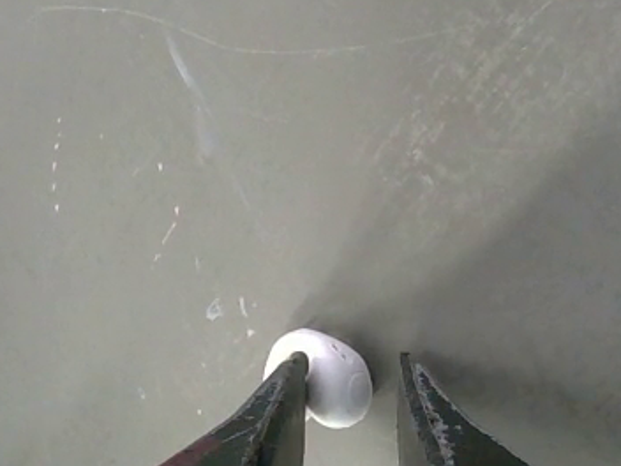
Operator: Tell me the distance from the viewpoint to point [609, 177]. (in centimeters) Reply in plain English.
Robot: The camera is separated from point [609, 177] by 11.7 cm.
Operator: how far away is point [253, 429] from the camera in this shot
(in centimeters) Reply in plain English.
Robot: From the viewpoint of this photo, point [253, 429] is 10.1 cm away.
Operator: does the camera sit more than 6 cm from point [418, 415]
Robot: Yep.
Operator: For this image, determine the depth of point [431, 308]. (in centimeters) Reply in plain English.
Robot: The estimated depth of point [431, 308] from the camera is 14.3 cm.
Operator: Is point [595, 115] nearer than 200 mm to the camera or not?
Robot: Yep.
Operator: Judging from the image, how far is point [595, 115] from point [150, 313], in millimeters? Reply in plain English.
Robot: The Euclidean distance from point [595, 115] to point [150, 313] measures 131 mm.
